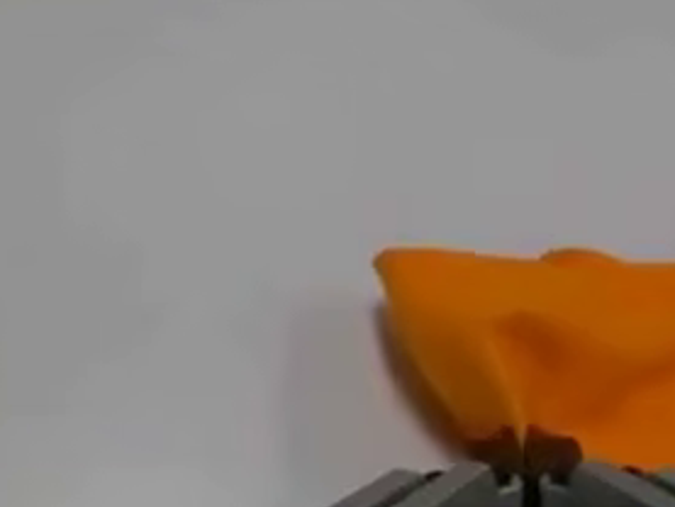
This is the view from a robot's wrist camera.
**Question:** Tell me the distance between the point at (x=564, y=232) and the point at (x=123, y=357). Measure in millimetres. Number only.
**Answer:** 173

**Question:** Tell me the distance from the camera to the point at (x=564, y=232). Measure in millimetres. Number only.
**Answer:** 320

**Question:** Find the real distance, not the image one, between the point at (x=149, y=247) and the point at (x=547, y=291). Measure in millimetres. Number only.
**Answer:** 135

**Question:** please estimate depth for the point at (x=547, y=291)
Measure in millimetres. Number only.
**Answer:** 263

